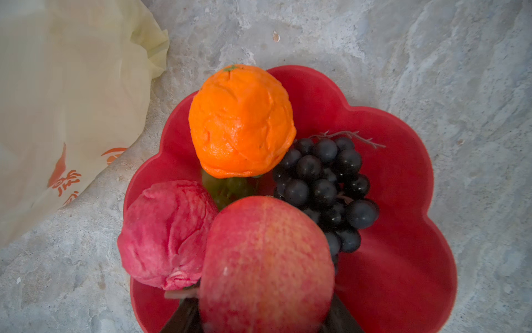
What does the orange seen at [241, 119] measure across? A rough figure will do. Reply in plain English.

About 7 cm, judging by the image.

How far back from the lens is the red plate seen at [396, 280]? A rough figure will do. Reply in plain English.

14 cm from the camera.

As seen in the photo, which lies farther from the camera: the red apple-like fruit seen at [266, 286] or the pink wrinkly fruit seen at [161, 242]? Reply in plain English.

I think the pink wrinkly fruit.

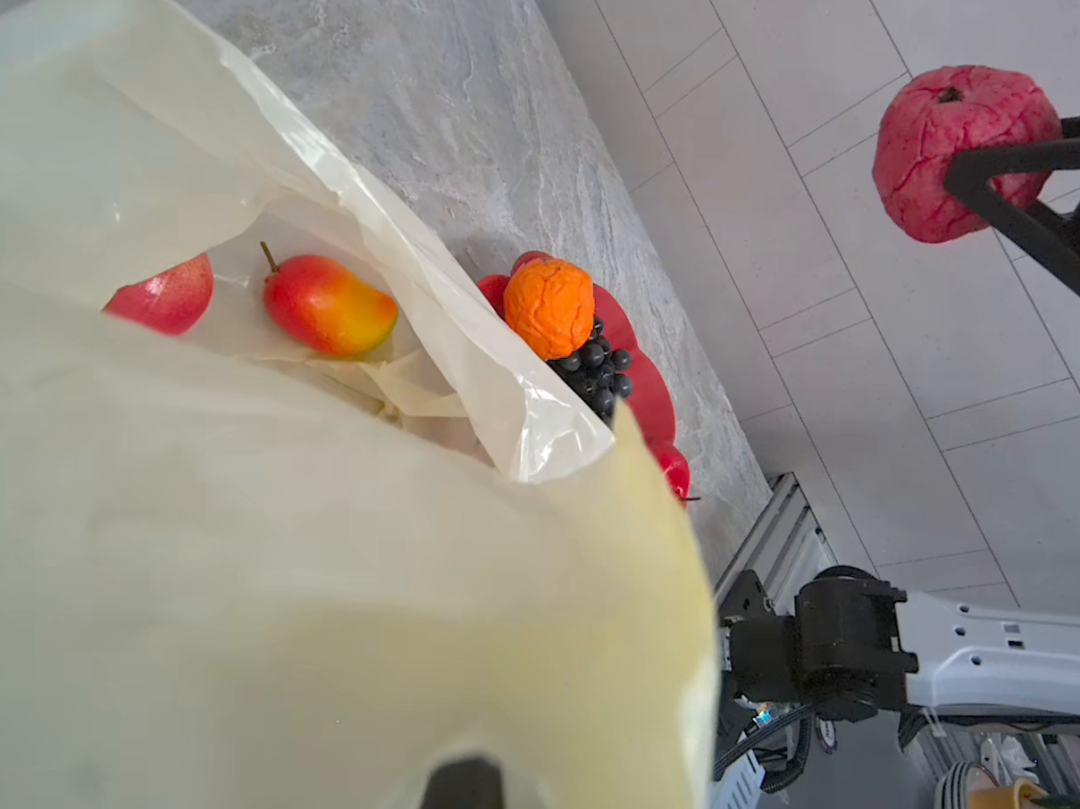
What does the red-and-yellow fruit seen at [327, 308] measure across? A rough figure will do. Reply in plain English.

About 5 cm, judging by the image.

How far back from the lens is the red-and-yellow fruit seen at [327, 308]? A rough figure will do. Reply in plain English.

36 cm from the camera.

As seen in the photo, which lies farther from the camera: the pink wrinkly fruit seen at [964, 107] or the red round fruit seen at [184, 300]? Reply in plain English.

I think the red round fruit.

